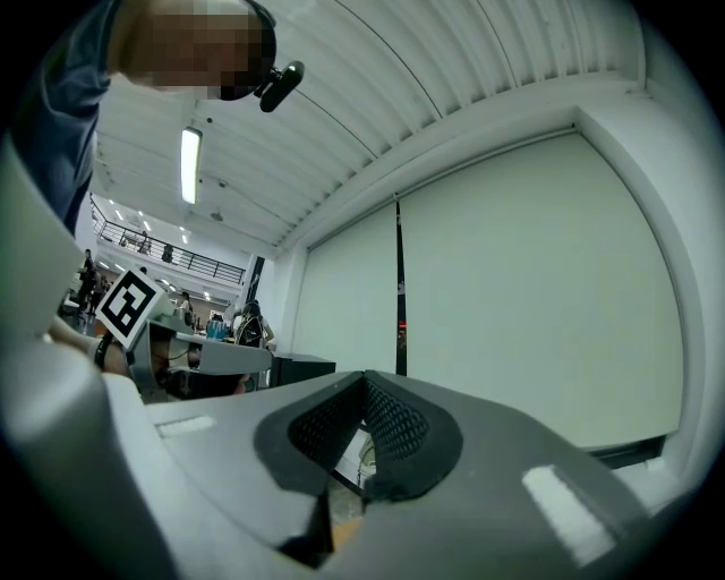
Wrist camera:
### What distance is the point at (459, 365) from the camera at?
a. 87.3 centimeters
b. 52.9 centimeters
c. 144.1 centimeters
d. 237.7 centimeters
a

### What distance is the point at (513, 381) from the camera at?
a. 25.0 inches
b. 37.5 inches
a

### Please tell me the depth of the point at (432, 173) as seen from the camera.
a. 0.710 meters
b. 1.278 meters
b

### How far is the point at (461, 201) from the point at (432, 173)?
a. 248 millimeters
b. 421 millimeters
b

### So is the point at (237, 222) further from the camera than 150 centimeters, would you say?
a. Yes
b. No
a

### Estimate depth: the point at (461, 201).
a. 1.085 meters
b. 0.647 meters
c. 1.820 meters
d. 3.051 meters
a

